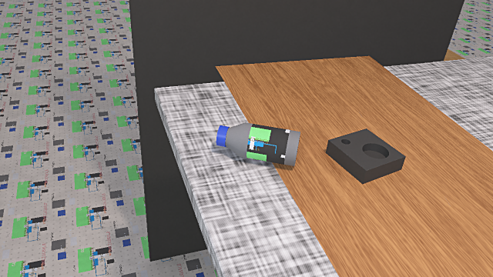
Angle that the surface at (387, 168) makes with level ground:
89°
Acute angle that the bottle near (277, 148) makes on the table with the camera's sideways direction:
12°
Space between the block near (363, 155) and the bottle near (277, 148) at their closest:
4.4 centimetres
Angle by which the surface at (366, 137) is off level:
0°
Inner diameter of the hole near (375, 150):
3.9 centimetres
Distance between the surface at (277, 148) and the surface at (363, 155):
12.7 centimetres
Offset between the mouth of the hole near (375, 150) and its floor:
1.3 centimetres
